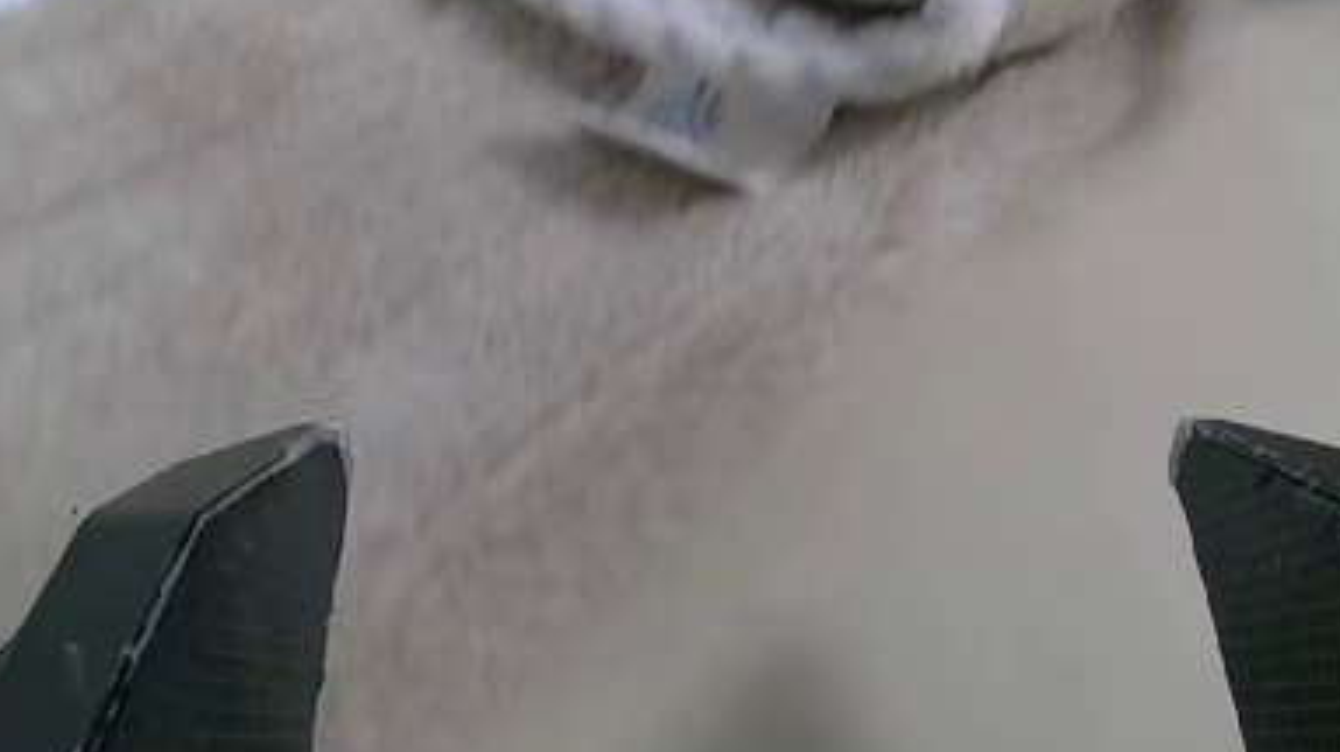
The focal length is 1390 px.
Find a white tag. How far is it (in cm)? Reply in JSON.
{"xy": [743, 134], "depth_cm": 16.7}
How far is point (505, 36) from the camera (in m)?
0.180
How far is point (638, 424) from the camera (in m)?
0.140
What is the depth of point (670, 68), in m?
0.172
